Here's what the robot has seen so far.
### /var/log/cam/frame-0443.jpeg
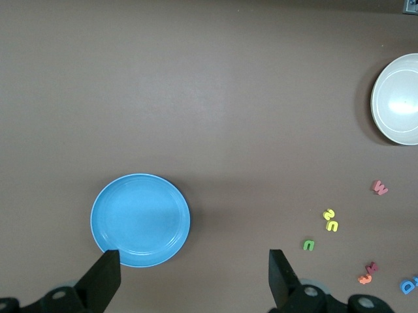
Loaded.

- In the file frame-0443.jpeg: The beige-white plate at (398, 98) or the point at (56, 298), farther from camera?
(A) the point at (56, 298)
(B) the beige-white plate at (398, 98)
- (B) the beige-white plate at (398, 98)
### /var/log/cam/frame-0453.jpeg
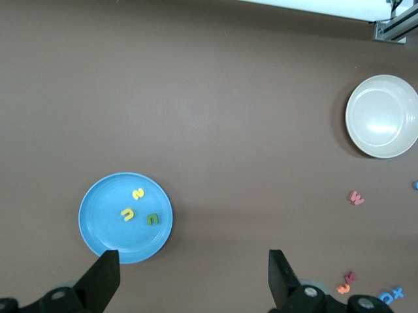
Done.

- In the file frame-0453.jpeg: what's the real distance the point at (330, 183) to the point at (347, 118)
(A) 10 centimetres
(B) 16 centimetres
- (B) 16 centimetres
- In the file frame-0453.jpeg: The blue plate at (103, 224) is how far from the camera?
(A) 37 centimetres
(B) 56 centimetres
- (B) 56 centimetres
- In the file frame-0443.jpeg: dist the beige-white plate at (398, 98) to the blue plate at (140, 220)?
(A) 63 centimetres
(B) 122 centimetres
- (A) 63 centimetres
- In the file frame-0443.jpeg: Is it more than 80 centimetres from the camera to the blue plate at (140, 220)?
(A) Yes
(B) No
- (B) No
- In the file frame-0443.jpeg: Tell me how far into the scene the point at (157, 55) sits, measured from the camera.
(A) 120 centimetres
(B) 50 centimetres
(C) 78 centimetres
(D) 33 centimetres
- (B) 50 centimetres
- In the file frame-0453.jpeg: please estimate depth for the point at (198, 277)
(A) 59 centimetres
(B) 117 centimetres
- (A) 59 centimetres
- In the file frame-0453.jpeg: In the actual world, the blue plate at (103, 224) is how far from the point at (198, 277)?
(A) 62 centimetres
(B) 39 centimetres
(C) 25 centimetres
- (C) 25 centimetres
